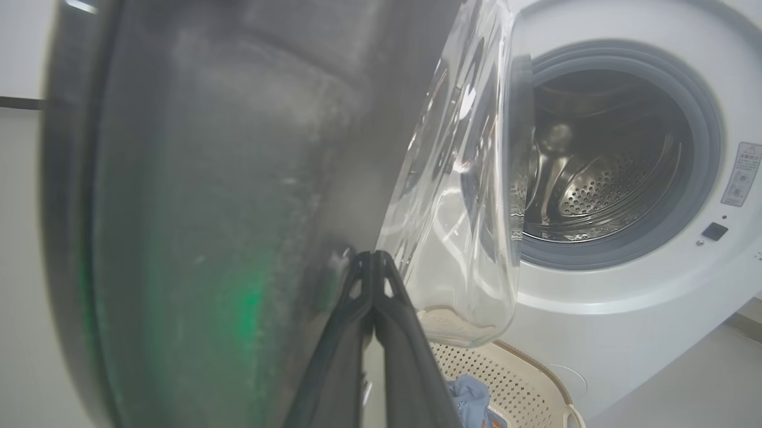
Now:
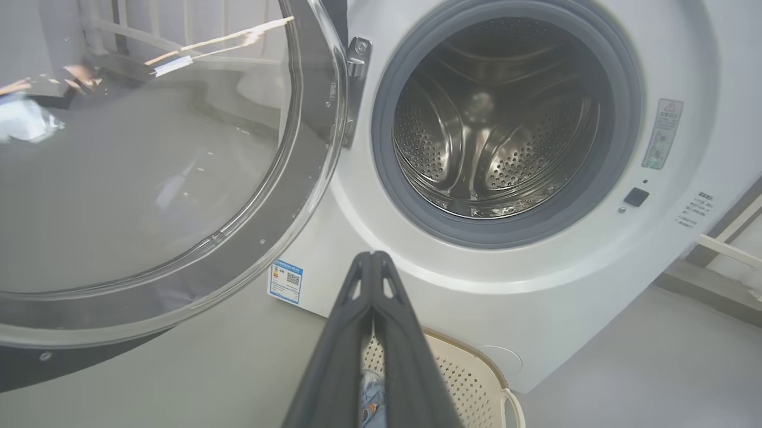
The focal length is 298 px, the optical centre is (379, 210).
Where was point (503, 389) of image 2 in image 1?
[567, 404]
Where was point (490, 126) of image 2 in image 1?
[568, 156]
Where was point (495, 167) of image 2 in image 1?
[570, 195]
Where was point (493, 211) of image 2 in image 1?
[565, 237]
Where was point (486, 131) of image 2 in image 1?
[563, 159]
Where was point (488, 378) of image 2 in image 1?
[552, 394]
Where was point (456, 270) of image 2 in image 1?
[528, 287]
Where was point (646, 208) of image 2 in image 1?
[724, 242]
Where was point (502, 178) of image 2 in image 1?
[577, 206]
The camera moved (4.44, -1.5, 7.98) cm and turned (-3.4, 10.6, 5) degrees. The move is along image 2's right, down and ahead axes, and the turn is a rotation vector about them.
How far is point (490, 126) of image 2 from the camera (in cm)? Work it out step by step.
Match in image 1: (568, 156)
Lens distortion: small
Corrected for the turn = (568, 156) rotated by (3.4, -10.6, -5) degrees = (495, 130)
Disparity in x = 495 - 490 = 5 px, too small to triangulate
Depth ~ 63.4 cm
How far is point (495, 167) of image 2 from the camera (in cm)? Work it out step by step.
Match in image 1: (570, 195)
Lens distortion: small
Corrected for the turn = (570, 195) rotated by (3.4, -10.6, -5) degrees = (498, 166)
Disparity in x = 498 - 495 = 3 px, too small to triangulate
Depth ~ 65.8 cm
